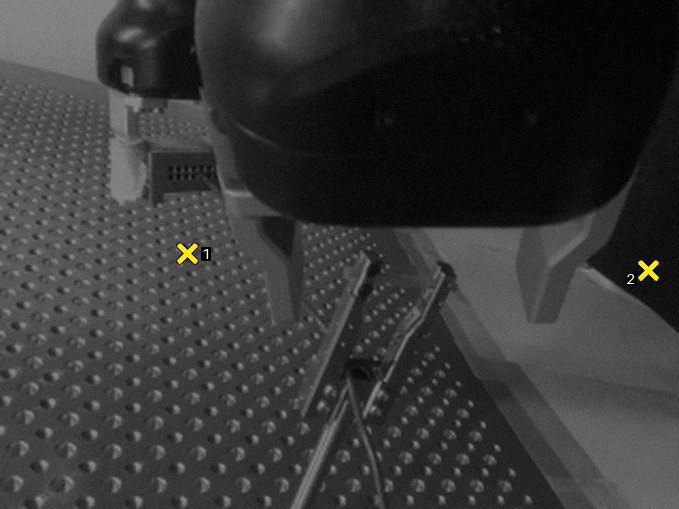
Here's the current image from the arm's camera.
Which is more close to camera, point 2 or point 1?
point 1
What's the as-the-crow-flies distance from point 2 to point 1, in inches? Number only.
22.8
